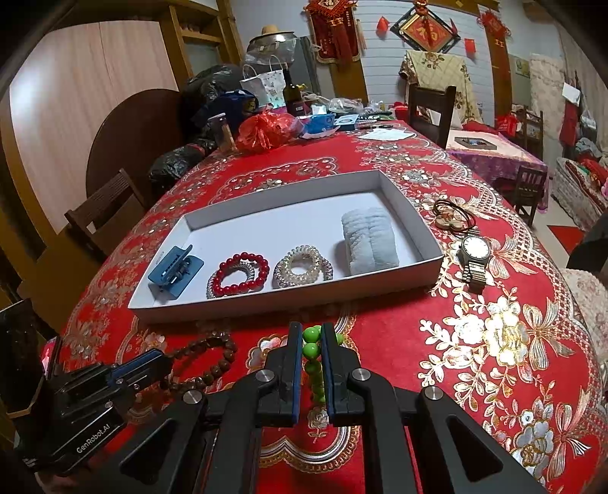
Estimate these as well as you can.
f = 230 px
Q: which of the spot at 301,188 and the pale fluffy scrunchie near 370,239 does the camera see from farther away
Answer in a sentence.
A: I think the spot at 301,188.
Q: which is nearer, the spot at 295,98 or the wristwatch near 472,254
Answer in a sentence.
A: The wristwatch near 472,254 sits closer.
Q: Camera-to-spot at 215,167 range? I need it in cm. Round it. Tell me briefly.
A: Depth: 71 cm.
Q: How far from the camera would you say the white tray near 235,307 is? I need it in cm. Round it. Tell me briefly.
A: 21 cm.
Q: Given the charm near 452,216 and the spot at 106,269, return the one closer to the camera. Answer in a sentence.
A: The charm near 452,216 is in front.
